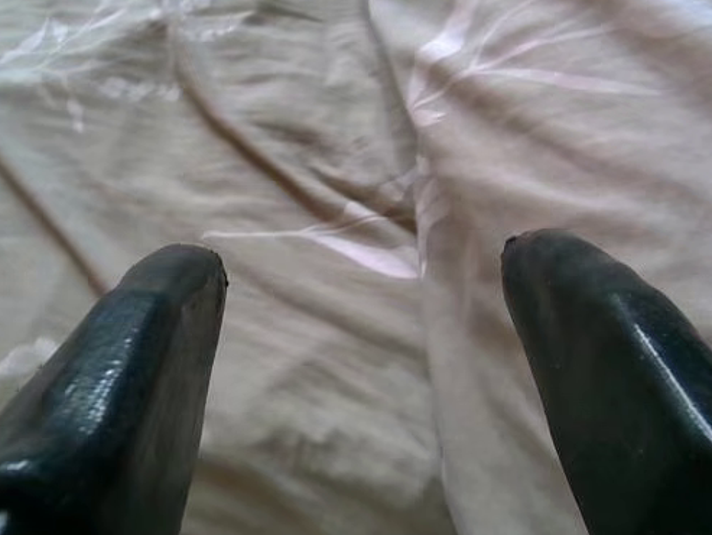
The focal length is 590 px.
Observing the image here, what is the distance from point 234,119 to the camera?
34.1 centimetres

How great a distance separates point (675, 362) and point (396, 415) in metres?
0.22

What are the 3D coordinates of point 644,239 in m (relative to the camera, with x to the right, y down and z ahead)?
(0.090, -0.009, 0.179)

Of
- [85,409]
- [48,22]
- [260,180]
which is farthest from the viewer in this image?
[48,22]

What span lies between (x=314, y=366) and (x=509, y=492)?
0.11 m

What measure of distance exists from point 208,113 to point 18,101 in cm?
12.4

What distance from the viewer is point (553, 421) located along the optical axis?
3.53 inches

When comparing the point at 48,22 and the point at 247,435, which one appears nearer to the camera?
the point at 247,435

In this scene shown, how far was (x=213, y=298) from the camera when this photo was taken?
9.7 cm

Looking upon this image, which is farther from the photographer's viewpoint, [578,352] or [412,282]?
[412,282]

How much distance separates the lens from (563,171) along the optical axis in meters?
0.20

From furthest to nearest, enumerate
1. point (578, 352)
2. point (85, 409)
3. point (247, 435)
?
1. point (247, 435)
2. point (578, 352)
3. point (85, 409)

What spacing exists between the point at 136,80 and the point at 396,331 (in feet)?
0.75

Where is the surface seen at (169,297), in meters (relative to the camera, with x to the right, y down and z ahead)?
(-0.024, 0.004, 0.075)

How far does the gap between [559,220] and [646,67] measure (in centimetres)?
6.5

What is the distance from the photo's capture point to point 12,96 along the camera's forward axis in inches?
14.24

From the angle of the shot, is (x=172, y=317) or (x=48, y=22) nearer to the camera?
(x=172, y=317)

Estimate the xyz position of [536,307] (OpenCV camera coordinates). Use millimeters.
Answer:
(29, 6, 94)

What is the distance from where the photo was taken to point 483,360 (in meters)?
0.23

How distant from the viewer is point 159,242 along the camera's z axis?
32.6 cm

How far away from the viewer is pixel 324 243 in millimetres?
311

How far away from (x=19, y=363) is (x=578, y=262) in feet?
1.04

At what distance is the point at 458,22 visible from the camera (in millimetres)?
241
